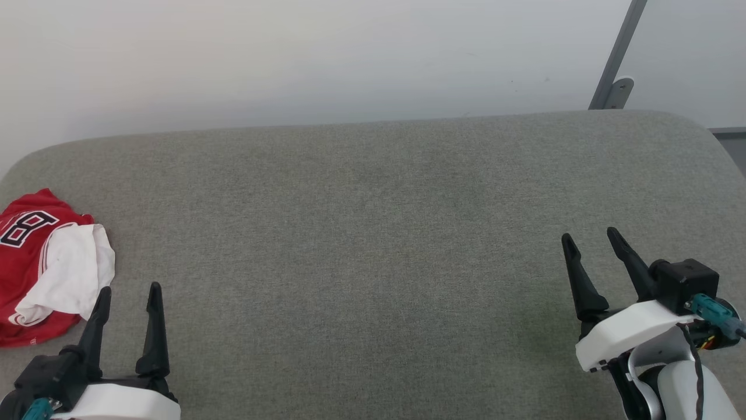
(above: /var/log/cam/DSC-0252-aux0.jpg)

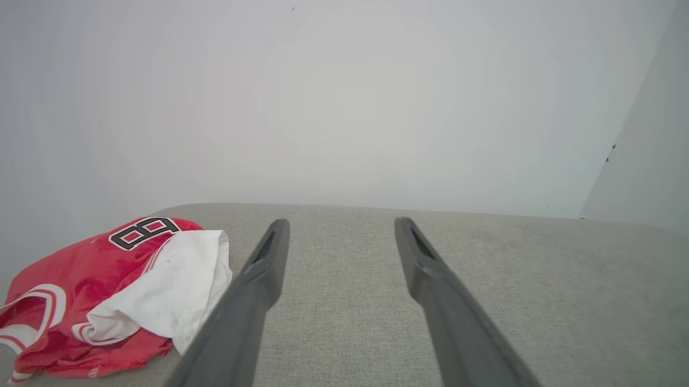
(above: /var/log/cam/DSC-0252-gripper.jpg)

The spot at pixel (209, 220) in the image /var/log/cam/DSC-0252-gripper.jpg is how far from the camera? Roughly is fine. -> About 40 centimetres
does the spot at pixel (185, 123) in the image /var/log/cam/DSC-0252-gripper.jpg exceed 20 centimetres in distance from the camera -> Yes
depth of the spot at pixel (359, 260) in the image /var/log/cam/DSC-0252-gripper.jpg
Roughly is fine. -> About 31 centimetres
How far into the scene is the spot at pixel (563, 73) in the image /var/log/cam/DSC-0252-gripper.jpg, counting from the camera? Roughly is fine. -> About 51 centimetres
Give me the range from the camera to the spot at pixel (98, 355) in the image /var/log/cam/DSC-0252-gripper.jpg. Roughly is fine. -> About 20 centimetres
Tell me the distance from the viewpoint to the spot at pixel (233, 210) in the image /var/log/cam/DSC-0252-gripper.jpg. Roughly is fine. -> About 42 centimetres
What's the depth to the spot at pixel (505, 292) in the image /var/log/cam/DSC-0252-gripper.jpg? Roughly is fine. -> About 27 centimetres
